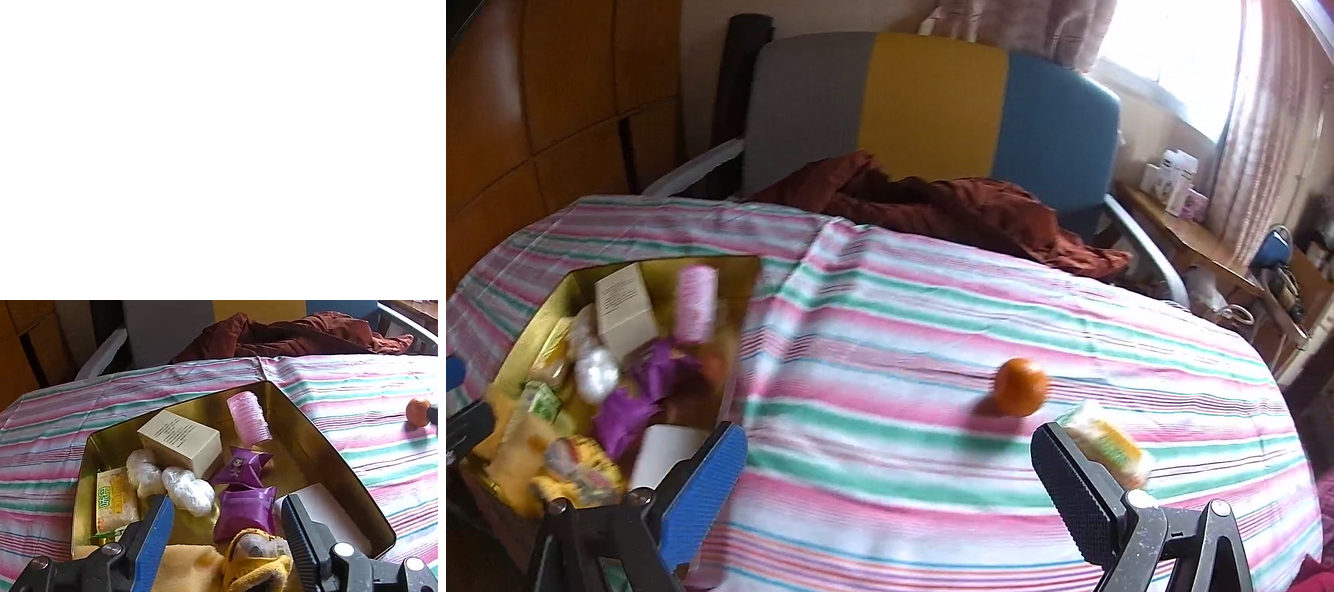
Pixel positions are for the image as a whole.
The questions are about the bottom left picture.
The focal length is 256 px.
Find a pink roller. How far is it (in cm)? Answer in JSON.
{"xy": [249, 417], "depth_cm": 30.5}
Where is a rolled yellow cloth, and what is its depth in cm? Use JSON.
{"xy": [257, 573], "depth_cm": 15.3}
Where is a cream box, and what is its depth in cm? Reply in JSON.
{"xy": [183, 438], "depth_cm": 29.3}
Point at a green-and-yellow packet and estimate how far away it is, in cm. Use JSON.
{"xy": [114, 502], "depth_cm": 26.9}
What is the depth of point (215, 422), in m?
0.38
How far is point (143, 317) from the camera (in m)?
0.96
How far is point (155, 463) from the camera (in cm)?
30.3
